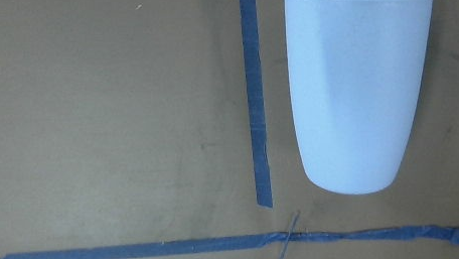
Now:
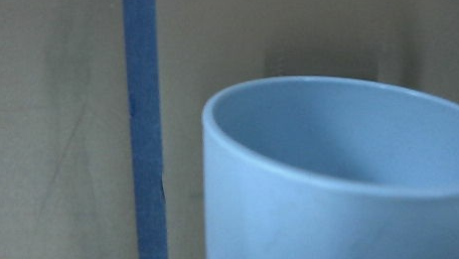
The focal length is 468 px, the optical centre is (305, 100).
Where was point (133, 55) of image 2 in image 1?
out of view
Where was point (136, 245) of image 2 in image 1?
[246, 91]
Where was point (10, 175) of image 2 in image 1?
[181, 52]
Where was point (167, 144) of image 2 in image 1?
[260, 32]
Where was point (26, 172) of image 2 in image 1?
[189, 50]
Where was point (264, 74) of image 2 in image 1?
out of view
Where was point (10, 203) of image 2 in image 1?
[181, 68]
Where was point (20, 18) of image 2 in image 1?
out of view
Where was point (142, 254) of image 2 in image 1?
[249, 96]
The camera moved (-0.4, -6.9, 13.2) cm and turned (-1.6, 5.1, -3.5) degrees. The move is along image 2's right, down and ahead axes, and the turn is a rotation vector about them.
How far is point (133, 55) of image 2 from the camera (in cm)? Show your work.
Match in image 1: out of view, so can't triangulate
Depth by eye ≈ 15.1 cm
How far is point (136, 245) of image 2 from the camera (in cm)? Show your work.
Match in image 1: (246, 91)
Lens distortion: small
Without the rotation = (246, 91) rotated by (1.6, -5.1, 3.5) degrees = (204, 73)
Parallax in y = 73 - 245 = -172 px
Pixels from centre = 73 - 100 = -27 px
Depth = (focal length · move down - pixels from centre · move ahead) / parallax = (468 · (-6.9) - (-27) · 13.2) / (-172) = (-3229.2 - (-356.4)) / (-172) = -2872.8 / (-172) = 16.7 cm
